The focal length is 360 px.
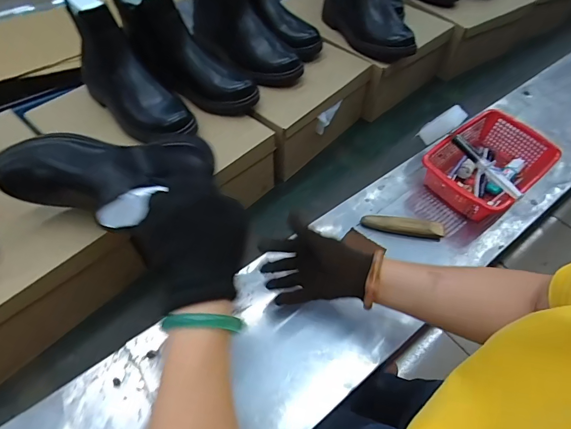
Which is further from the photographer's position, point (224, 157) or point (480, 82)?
point (480, 82)

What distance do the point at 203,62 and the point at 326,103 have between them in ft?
0.73

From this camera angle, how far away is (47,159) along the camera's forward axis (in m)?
0.41

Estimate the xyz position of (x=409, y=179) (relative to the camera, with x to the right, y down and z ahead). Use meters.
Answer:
(0.230, -0.065, 0.675)

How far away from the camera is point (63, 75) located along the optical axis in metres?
0.77

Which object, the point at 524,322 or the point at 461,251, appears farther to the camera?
the point at 461,251

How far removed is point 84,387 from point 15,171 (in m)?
0.28

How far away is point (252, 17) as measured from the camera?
24.44 inches

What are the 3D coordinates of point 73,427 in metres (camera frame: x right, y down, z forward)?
(-0.250, 0.251, 0.428)

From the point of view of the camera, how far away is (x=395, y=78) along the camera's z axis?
0.75 meters

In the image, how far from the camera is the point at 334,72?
69.4 cm

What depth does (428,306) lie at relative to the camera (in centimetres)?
41.1

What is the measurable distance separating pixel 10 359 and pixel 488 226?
725mm

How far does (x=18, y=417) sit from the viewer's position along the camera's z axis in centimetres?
43.6

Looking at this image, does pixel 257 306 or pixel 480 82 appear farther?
pixel 480 82

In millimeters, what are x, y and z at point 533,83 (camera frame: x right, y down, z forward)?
(569, -301, 831)

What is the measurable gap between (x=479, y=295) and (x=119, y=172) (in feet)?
1.35

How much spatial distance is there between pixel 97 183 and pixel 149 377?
253mm

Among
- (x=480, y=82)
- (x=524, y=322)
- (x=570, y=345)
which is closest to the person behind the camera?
(x=570, y=345)

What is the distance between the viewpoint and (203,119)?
0.59m

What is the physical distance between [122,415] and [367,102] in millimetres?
707

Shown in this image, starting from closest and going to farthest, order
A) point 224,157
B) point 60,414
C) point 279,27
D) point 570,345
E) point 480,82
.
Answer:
point 570,345 → point 60,414 → point 224,157 → point 279,27 → point 480,82

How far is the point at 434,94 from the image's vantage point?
85.1cm
